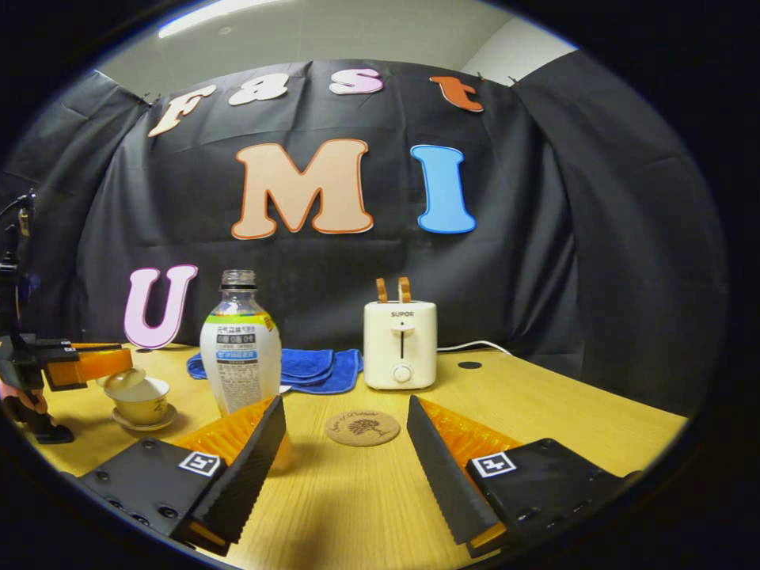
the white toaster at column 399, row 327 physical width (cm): 12.4
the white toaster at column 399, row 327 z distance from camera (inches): 15.7
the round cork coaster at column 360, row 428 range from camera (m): 0.278
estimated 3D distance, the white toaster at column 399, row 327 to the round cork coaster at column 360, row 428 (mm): 190
